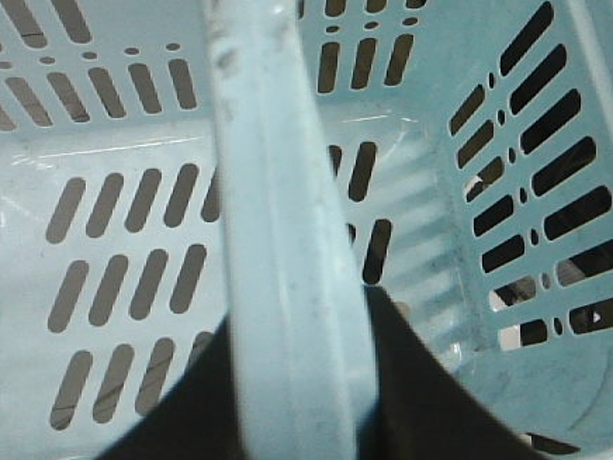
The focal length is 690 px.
<question>Hey, which is nearer the camera, point (245, 99) or point (170, 14)?</question>
<answer>point (245, 99)</answer>
<question>Point (397, 293) or point (246, 308), which one's closer?</question>
<answer>point (246, 308)</answer>
<question>Which of the two, point (557, 355) or point (364, 352), is further from the camera?</question>
<answer>point (557, 355)</answer>
<question>From where this photo was taken, how far away is point (177, 405) in mm? Leave out the unit.</question>
<answer>83</answer>
<question>Can you estimate how far point (177, 405) is from point (397, 293) in mm? Leave out the unit.</question>
<answer>269</answer>
